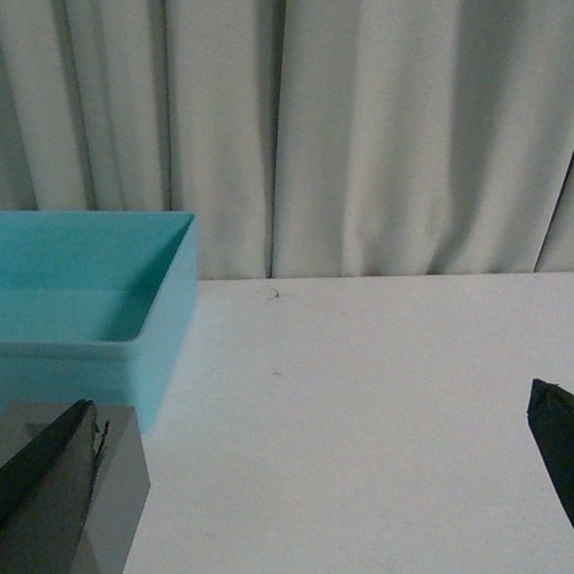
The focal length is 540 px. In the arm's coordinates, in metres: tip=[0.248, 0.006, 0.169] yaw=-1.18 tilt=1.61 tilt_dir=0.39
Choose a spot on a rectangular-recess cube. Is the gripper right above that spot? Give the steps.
Rectangular-recess cube: pixel (123, 487)
Where the gripper would land: below the image
Gap right in the image ≈ -0.093 m
Gap up in the image ≈ 0.160 m
Image right, in the arm's axes = (cos(yaw), sin(yaw)) = (cos(-1.18), sin(-1.18)) = (0.381, -0.925)
Image up, in the arm's axes = (-sin(yaw), cos(yaw)) = (0.925, 0.381)
Move = gap right · image right + gap up · image up = -0.093 · (0.381, -0.925) + 0.160 · (0.925, 0.381) = (0.113, 0.147) m
Goal = tip + move = (0.248, 0.006) + (0.113, 0.147) = (0.361, 0.153) m
Length of the move = √(0.113² + 0.147²) = 0.185 m
Lined up (within 0.02 m)? 0.185 ≥ 0.02, so no
